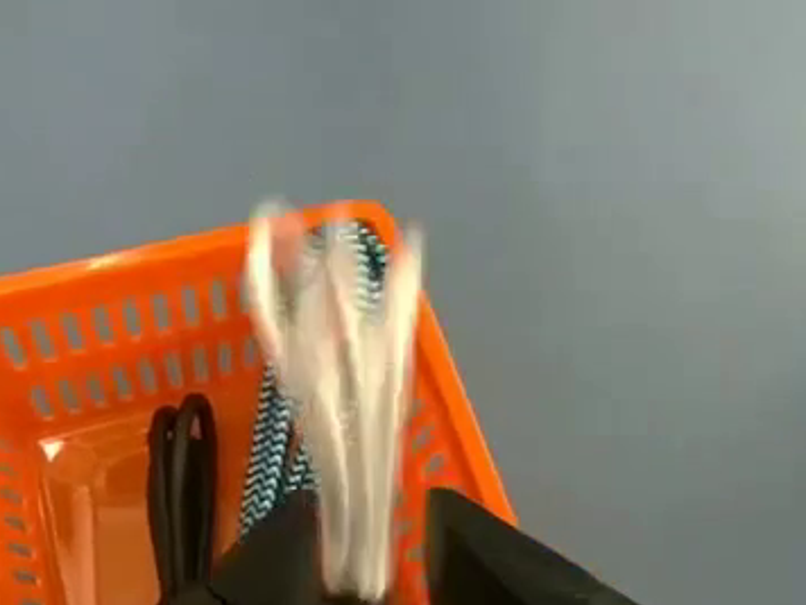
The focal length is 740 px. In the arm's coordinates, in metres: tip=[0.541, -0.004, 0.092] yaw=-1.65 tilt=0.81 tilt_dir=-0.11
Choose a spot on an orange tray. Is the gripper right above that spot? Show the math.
Orange tray: pixel (5, 431)
Spot straight below the gripper: (388, 529)
Offset right in the picture: about -0.083 m
Offset up in the picture: about 0.039 m
Picture right, in the arm's axes = (cos(yaw), sin(yaw)) = (cos(-1.65), sin(-1.65)) = (-0.079, -0.997)
Picture up, in the arm's axes = (-sin(yaw), cos(yaw)) = (0.997, -0.079)
Move = offset right * picture right + offset up * picture up = -0.083 * (-0.079, -0.997) + 0.039 * (0.997, -0.079) = (0.045, 0.080) m
Goal = tip + move = (0.541, -0.004) + (0.045, 0.080) = (0.586, 0.076) m
Length of the move = sqrt(0.045^2 + 0.080^2) = 0.092 m
Lined up (within 0.02 m)? 0.092 >= 0.02, so no
